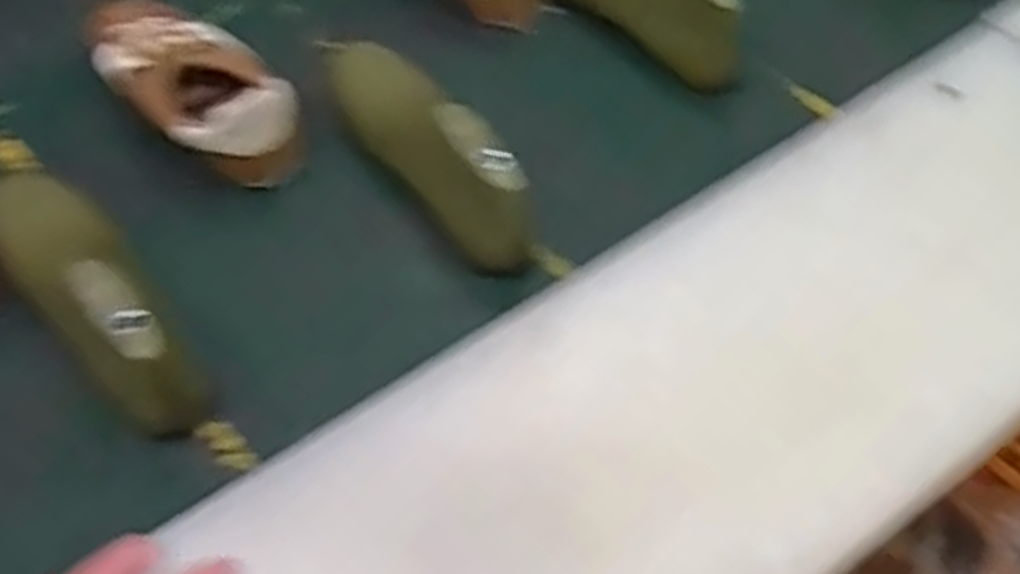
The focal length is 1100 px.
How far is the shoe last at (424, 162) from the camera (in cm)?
77.7
